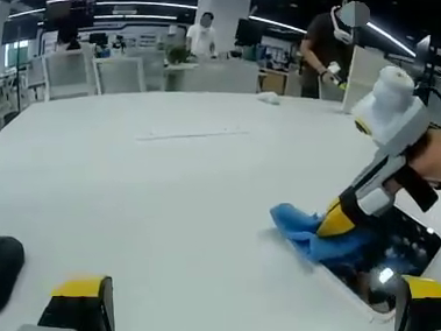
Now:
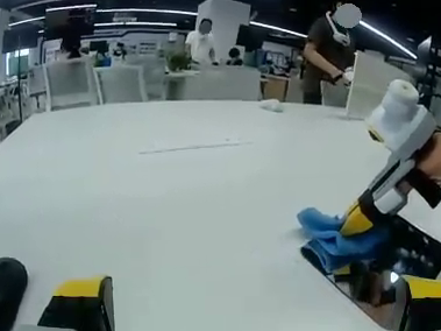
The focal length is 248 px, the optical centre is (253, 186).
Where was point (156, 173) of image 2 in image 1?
[153, 159]
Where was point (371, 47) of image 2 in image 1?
[372, 44]
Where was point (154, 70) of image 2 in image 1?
[153, 63]
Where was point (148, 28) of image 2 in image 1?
[148, 21]
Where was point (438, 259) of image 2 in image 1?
[430, 247]
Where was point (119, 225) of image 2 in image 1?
[116, 208]
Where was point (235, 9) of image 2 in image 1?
[235, 4]
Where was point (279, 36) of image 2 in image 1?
[279, 31]
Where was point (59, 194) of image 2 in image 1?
[58, 178]
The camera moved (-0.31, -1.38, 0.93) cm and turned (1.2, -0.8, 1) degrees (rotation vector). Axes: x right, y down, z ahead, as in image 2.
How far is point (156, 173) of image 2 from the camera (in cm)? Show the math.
In image 1: (153, 159)
Lens distortion: too large to triangulate
Depth ≈ 46.7 cm
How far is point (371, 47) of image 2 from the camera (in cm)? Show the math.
In image 1: (372, 44)
Lens distortion: too large to triangulate
Depth ≈ 425.7 cm
